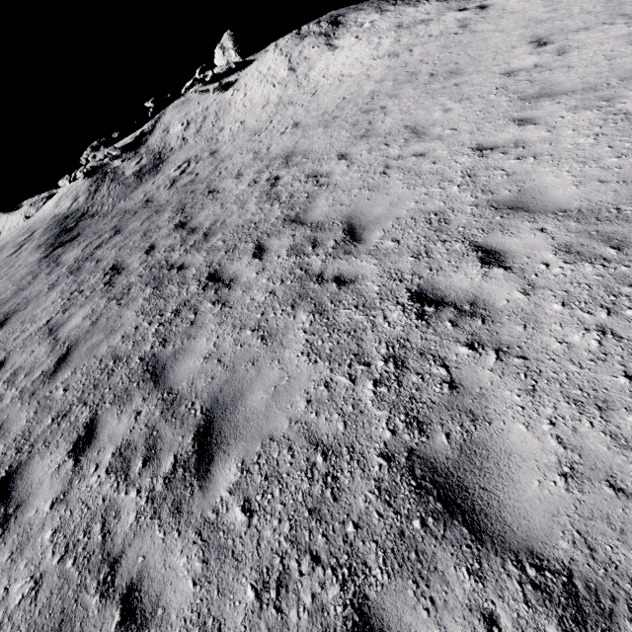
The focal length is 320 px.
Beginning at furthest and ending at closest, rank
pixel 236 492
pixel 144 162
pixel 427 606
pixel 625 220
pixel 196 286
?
pixel 144 162, pixel 196 286, pixel 625 220, pixel 236 492, pixel 427 606

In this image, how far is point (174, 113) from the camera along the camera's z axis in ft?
68.4

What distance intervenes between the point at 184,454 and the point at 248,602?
1596 millimetres

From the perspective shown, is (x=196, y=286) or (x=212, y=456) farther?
(x=196, y=286)

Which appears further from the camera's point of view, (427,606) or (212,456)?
(212,456)

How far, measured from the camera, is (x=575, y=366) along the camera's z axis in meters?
2.81

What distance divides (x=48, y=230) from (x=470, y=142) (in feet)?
57.6

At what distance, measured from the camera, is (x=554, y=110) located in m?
6.11

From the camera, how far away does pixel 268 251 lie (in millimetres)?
6289

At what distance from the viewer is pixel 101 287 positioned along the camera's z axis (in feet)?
25.5

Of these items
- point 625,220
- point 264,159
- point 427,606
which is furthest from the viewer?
point 264,159

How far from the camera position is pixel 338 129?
33.9ft

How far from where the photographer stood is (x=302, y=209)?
23.4ft

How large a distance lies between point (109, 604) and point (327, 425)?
2.35 metres

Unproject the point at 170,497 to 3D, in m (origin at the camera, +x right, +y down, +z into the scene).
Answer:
(-1.47, 1.83, 3.19)

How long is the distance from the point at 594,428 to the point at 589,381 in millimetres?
423

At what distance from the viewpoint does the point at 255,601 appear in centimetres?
237

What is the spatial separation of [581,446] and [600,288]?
179 centimetres

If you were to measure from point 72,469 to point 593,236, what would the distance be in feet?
22.6

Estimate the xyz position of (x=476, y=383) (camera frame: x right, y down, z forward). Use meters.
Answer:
(1.53, 0.64, 3.01)

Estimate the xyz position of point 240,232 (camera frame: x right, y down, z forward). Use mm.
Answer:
(-1768, -1953, 7395)

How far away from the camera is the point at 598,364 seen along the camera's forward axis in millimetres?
2754

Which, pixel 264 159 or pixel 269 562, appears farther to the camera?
pixel 264 159
